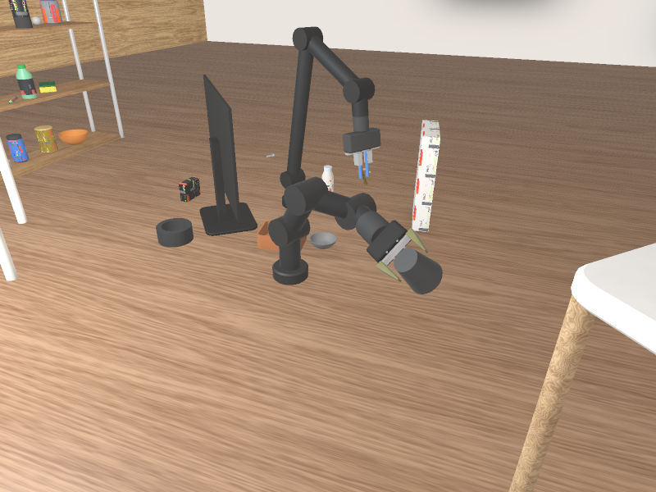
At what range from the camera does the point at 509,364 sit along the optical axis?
1027 mm

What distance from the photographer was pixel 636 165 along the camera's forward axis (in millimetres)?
2190

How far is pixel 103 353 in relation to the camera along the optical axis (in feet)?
3.407

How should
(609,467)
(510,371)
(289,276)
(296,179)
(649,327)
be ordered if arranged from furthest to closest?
(296,179), (289,276), (510,371), (609,467), (649,327)

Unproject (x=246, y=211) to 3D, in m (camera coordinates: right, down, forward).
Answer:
(-0.287, -0.123, 1.669)

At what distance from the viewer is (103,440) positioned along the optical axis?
2.766ft

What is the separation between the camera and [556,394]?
0.559 metres

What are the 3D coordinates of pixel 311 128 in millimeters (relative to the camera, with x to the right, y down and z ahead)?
(-94, -661, 2664)

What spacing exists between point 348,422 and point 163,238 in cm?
85.3

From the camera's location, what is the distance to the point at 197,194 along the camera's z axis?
5.896 feet

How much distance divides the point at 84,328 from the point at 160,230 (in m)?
0.415

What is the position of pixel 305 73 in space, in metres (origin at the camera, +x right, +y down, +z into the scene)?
(-0.069, -0.530, 1.455)

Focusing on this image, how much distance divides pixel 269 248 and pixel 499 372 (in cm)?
74.7

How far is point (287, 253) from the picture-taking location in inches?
49.47

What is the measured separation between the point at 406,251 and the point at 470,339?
0.289 metres

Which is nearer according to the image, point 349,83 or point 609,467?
point 609,467

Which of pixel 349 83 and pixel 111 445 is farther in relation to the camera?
pixel 349 83

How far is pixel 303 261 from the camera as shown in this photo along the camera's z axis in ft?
4.341

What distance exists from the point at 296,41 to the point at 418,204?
0.623 m

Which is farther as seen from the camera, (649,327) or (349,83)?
(349,83)

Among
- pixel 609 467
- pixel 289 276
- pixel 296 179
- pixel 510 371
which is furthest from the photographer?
pixel 296 179

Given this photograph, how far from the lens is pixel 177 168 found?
206.6cm

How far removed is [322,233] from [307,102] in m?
0.423
